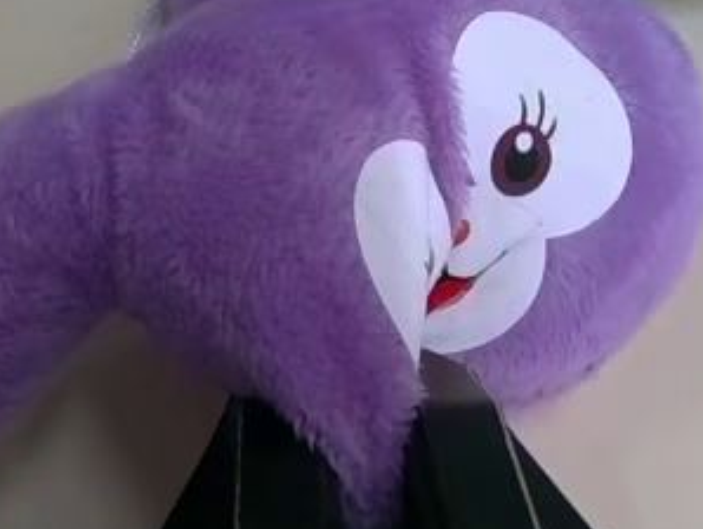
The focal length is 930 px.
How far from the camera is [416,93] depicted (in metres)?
0.090

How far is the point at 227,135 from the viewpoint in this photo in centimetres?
8.3

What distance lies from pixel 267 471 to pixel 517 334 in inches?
2.09

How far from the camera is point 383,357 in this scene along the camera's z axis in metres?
0.077

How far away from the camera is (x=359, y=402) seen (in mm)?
75

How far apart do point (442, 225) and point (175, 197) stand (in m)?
0.026

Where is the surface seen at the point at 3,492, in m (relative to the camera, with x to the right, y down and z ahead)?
(-0.046, 0.030, 0.119)

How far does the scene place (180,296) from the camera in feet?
0.265

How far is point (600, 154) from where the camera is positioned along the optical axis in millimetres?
113

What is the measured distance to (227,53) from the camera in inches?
3.48

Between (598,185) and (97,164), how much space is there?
6.0 centimetres

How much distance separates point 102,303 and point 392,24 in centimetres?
3.9

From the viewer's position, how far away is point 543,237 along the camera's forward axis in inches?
4.32

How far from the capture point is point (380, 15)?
93 mm

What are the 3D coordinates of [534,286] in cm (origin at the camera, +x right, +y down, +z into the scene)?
(2.1, 0.3, 11.2)

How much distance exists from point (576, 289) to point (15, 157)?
0.067 metres

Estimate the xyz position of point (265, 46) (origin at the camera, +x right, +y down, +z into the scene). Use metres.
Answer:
(-0.008, -0.021, 0.089)
